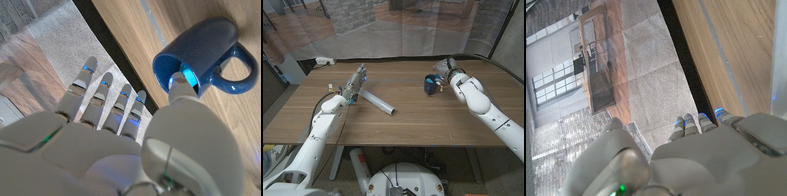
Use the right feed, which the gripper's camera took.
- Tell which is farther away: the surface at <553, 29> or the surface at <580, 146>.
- The surface at <553, 29>.
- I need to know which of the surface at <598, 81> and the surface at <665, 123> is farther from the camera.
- The surface at <598, 81>.
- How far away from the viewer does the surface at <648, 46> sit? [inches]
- 21.3 in.
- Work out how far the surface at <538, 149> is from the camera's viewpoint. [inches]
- 22.4 in.
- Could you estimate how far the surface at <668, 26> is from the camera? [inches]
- 22.8 in.
